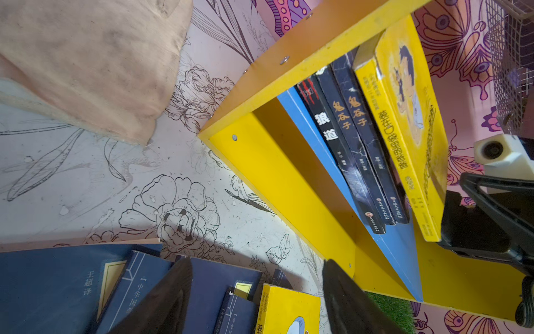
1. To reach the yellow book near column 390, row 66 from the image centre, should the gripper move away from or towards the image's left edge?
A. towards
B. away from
B
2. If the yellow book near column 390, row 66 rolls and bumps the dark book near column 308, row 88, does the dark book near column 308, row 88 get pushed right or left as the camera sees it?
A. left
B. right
A
